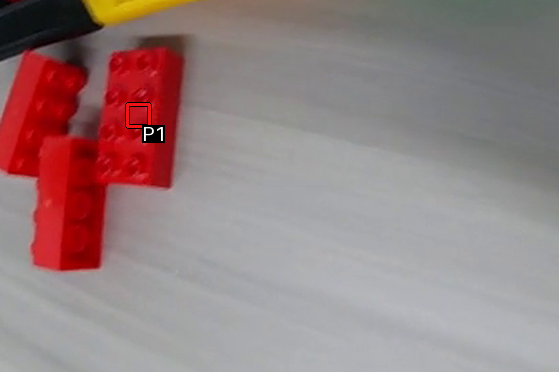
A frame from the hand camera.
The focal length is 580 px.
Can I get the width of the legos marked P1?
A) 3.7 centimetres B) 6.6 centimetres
A
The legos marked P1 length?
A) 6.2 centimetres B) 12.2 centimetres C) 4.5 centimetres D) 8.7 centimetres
A
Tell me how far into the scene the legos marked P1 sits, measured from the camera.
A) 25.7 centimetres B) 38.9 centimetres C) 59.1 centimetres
A
